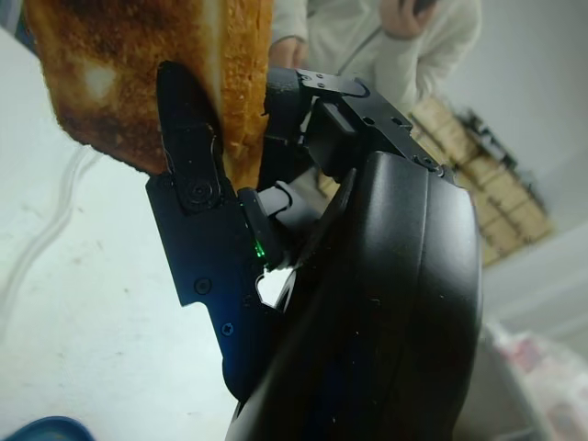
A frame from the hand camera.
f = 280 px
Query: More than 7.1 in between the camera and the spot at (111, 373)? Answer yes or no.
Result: Yes
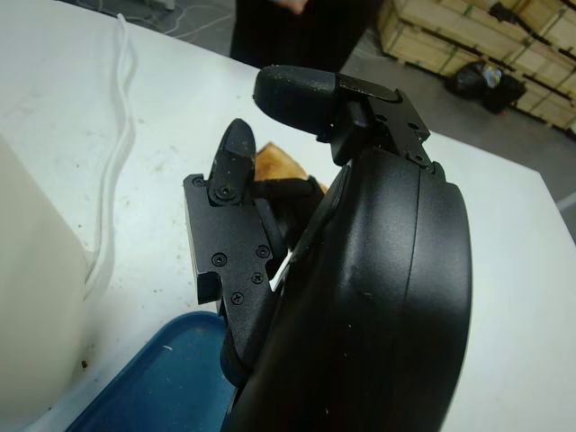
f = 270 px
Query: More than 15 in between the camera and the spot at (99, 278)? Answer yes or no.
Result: No
